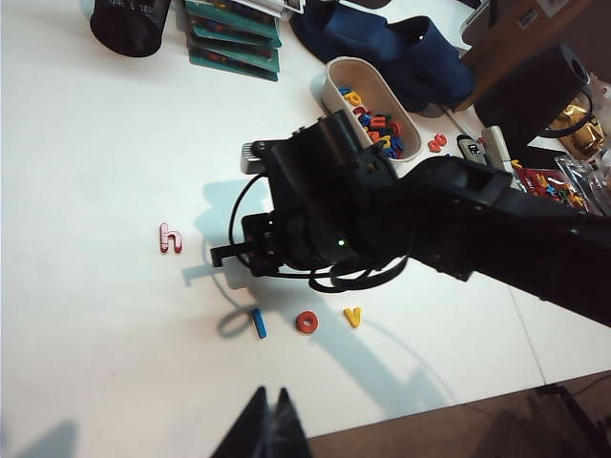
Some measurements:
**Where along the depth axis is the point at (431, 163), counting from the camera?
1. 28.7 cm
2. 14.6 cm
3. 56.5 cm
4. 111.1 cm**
1. 28.7 cm

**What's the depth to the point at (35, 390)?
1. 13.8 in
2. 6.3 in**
1. 13.8 in

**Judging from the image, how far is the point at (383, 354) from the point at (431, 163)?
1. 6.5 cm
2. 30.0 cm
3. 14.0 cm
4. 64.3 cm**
2. 30.0 cm

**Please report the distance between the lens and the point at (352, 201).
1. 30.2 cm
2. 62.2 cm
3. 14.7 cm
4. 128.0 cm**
1. 30.2 cm

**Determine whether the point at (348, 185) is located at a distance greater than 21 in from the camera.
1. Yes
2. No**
2. No

